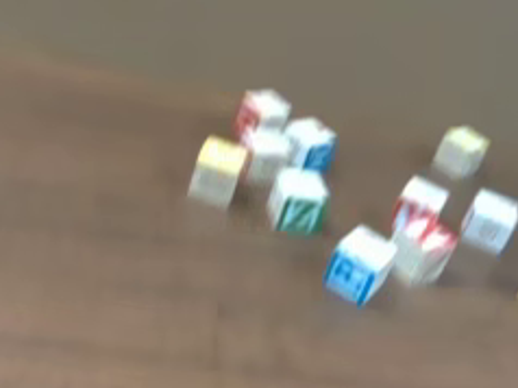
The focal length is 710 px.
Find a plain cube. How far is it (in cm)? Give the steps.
Position in the image: (360, 264)
Edge pixels: (343, 297), (375, 233)
Size in the image = √((375 - 343)² + (297 - 233)²) = 72 px
Physical size ≈ 4.5 cm
Depth = focal length × physical size / size in the image = 710 × 4.5 / 72 = 44.4 cm
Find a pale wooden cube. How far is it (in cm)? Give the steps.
Position in the image: (220, 164)
Edge pixels: (207, 201), (227, 143)
Size in the image = √((227 - 207)² + (201 - 143)²) = 61 px
Physical size ≈ 4.2 cm
Depth = focal length × physical size / size in the image = 710 × 4.2 / 61 = 48.9 cm
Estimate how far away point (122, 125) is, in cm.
55.3
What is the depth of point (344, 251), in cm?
43.1
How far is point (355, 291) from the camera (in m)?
0.43
